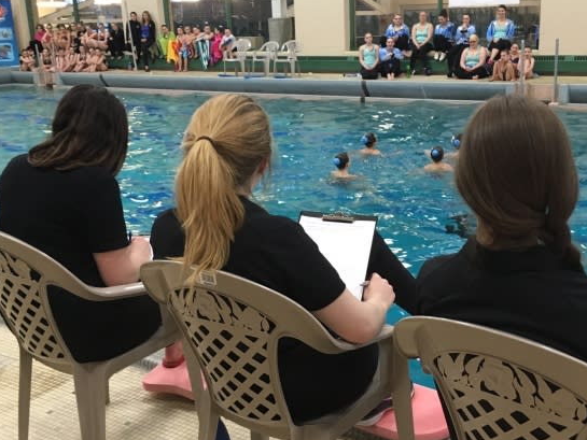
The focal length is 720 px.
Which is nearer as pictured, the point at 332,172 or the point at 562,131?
the point at 562,131

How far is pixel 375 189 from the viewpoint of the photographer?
23.1 ft

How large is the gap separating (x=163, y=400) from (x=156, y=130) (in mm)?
8585

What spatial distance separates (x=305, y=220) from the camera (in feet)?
7.15

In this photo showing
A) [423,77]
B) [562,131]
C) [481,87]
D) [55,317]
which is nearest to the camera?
[562,131]

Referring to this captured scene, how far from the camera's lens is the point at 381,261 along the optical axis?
2.16 m

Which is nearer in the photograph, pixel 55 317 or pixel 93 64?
pixel 55 317

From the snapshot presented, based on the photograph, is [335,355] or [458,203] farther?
[458,203]

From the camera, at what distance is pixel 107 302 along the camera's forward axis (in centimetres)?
223

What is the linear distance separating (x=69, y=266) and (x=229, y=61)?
626 inches

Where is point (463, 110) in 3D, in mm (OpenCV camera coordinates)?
(2717, -1754, 11322)

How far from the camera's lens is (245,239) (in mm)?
1717

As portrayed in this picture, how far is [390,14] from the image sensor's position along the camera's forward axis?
55.3 ft

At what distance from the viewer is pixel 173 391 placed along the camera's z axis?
8.95ft

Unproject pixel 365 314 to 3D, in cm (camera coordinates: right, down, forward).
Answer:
(17, 23, 173)

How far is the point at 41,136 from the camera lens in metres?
11.0

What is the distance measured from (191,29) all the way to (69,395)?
53.3 feet

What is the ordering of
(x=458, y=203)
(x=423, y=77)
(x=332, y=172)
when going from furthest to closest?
(x=423, y=77)
(x=332, y=172)
(x=458, y=203)

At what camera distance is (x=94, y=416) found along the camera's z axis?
84.4 inches

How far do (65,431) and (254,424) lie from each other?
1.06 metres

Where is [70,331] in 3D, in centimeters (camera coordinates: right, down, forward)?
(-66, 33, 217)

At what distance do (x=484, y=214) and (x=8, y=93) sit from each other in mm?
17290

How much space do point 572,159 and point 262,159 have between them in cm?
79
